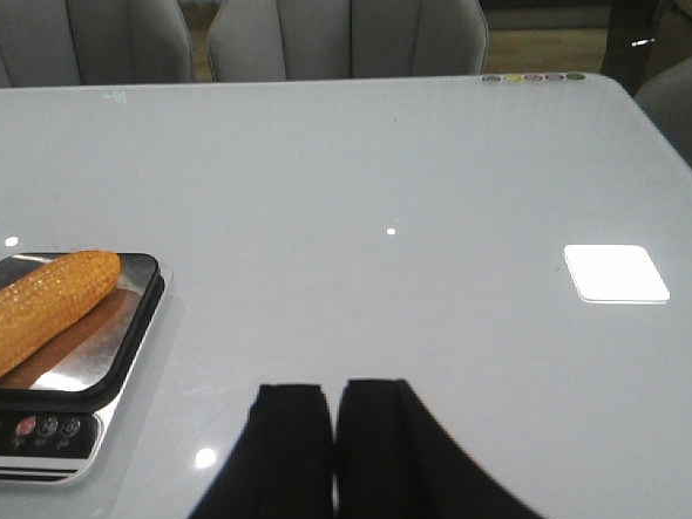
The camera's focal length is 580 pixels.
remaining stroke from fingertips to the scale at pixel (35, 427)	206 millimeters
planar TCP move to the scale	left by 182 millimeters / down by 150 millimeters
